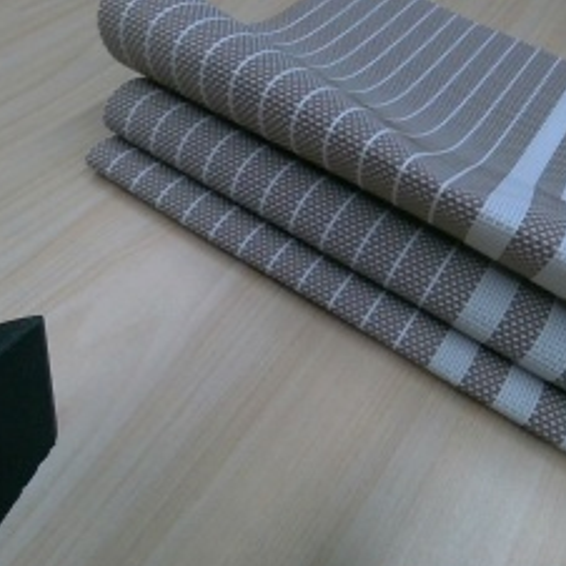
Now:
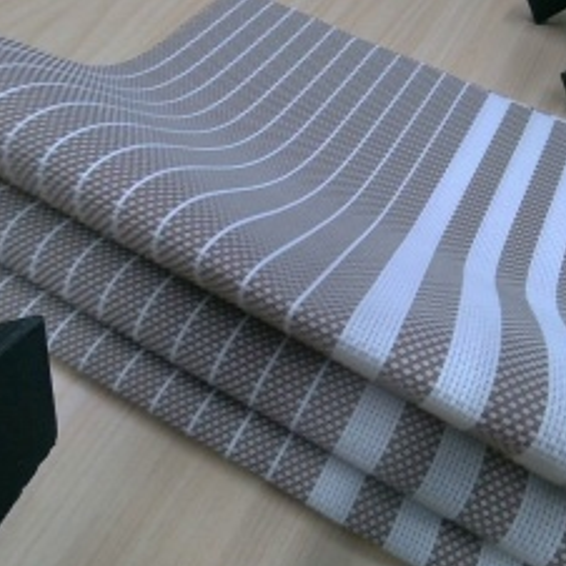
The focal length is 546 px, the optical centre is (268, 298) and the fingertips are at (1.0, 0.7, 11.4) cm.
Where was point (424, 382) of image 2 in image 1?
[550, 246]
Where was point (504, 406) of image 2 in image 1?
out of view
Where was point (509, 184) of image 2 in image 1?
out of view
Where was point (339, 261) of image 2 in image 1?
[466, 171]
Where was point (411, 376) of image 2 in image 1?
[539, 242]
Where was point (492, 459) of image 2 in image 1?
out of view
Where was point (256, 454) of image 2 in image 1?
[387, 324]
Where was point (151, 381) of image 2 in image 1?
[299, 264]
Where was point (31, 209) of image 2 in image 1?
[205, 121]
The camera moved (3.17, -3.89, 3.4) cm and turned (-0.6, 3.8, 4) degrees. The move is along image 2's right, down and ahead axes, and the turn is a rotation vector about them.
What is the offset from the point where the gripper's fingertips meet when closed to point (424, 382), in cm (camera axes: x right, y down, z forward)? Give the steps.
Match in image 1: (550, 246)
Lens distortion: small
Corrected for the turn = (550, 246) rotated by (0.6, -3.8, -4) degrees = (502, 224)
Parallax in y = 224 - 382 = -158 px
Pixels from centre = 224 - 298 = -74 px
Depth = (focal length * move down - pixels from centre * move ahead) / parallax = (546 * (-3.89) - (-74) * 3.4) / (-158) = (-2123.94 - (-251.6)) / (-158) = -1872.34 / (-158) = 11.9 cm
Right of the camera = (x - centre x) * depth / focal length = (424 - 268) * 11.9 / 546 = 3.4 cm
Down from the camera = (y - centre y) * depth / focal length = (382 - 298) * 11.9 / 546 = 1.8 cm
Offset = (right, down, depth) - fingertips = (3.4, 1.8, 11.9) - (1.0, 0.7, 11.4) = (2.4, 1.1, 0.5) cm
Between the fingers? maybe
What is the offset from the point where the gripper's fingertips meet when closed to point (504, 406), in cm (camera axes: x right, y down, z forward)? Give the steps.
Match in image 1: out of view, so can't triangulate
Depth ~ 11.7 cm
Right of the camera = (x - centre x) * depth / focal length = (504 - 268) * 11.7 / 546 = 5.1 cm
Down from the camera = (y - centre y) * depth / focal length = (406 - 298) * 11.7 / 546 = 2.3 cm
Offset = (right, down, depth) - fingertips = (5.1, 2.3, 11.7) - (1.0, 0.7, 11.4) = (4.1, 1.6, 0.3) cm
Between the fingers? maybe
